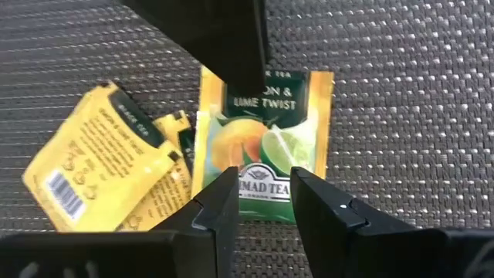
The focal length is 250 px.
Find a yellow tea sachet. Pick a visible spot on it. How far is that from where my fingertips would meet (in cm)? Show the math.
Where the fingertips would meet: pixel (268, 181), depth ≈ 10.9 cm
Yellow tea sachet: pixel (109, 154), depth ≈ 13.1 cm
Forward = object depth - fingertip depth = 13.1 - 10.9 = 2.2 cm
Right of the fingertips ≈ -8.1 cm
Down from the fingertips ≈ -1.0 cm
Straight-line distance = √(forward² + right² + down²) = √(2.2² + (-8.1)² + (-1.0)²) = 8.5 cm
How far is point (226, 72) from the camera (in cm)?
10.3
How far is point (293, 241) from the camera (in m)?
0.126
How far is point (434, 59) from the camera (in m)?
0.123
